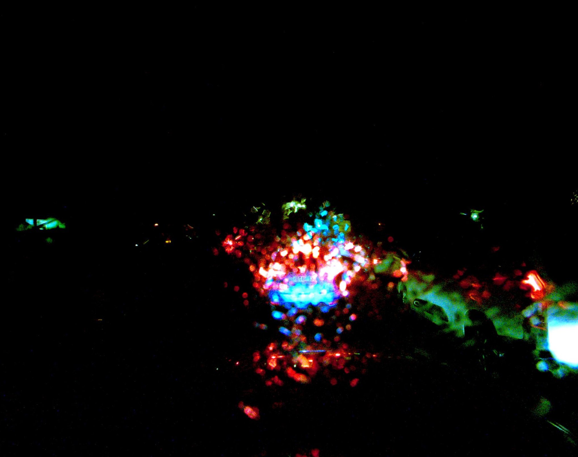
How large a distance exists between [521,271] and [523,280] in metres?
0.09

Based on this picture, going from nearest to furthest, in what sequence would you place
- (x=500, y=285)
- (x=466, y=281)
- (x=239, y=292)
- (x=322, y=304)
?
(x=500, y=285), (x=466, y=281), (x=322, y=304), (x=239, y=292)

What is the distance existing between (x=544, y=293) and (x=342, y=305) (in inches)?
137

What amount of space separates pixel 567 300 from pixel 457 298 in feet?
4.12

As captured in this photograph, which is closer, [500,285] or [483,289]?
[500,285]

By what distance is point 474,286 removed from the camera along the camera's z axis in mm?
3041

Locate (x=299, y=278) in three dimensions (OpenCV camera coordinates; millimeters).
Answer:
(231, 1004, 5537)

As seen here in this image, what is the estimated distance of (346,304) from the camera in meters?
5.35

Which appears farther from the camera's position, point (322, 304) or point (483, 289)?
point (322, 304)

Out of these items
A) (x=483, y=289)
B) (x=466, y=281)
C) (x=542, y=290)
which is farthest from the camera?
(x=466, y=281)

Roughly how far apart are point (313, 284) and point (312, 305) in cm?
42

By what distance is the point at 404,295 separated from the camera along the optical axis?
573 cm

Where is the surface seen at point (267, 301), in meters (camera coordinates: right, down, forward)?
(-0.41, 1.46, 5.57)

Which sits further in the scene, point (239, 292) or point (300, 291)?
point (239, 292)

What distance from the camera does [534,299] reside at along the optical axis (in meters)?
2.27

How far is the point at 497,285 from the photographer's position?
8.55 feet

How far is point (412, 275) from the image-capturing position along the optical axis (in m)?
5.24

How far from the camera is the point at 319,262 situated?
5511 millimetres

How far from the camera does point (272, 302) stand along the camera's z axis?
552 centimetres

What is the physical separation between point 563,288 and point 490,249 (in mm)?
729

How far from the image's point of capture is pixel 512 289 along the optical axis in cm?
242

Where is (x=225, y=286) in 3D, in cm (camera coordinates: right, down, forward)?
(-252, 231, 1129)

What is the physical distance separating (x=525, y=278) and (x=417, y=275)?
2.60 meters
